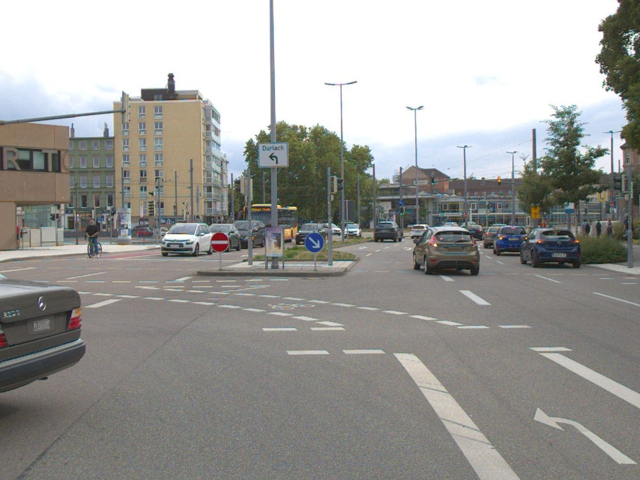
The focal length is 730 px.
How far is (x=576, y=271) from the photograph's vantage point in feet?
79.9

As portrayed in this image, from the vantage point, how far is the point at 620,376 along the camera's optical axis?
7682 millimetres

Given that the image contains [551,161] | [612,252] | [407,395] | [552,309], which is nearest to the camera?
[407,395]

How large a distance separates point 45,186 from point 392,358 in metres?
41.3

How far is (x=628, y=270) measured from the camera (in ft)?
81.1

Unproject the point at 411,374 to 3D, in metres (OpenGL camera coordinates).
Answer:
(0.94, -1.32, -7.60)

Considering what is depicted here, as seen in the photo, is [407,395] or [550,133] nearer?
[407,395]

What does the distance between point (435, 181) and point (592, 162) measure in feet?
145

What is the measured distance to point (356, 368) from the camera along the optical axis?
7.86 meters

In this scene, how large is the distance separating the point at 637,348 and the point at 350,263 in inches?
752

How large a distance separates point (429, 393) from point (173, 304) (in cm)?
801

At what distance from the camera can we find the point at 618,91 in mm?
35742

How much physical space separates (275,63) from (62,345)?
18654 mm

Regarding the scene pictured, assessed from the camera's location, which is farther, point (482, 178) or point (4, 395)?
point (482, 178)

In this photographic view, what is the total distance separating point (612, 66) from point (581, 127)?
5.17 meters

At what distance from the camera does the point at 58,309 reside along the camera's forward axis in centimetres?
520

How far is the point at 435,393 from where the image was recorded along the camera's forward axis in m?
6.75

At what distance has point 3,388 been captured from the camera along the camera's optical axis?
466 cm

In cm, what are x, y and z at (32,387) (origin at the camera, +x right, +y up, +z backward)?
(-197, -96, -495)

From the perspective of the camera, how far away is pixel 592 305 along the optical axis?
14250 millimetres

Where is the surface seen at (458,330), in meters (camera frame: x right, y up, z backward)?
(2.04, -1.26, -10.84)

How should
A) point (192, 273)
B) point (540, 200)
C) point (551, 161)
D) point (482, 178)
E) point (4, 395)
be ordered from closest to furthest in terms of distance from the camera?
point (4, 395) → point (192, 273) → point (551, 161) → point (540, 200) → point (482, 178)

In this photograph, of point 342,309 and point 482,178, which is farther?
point 482,178
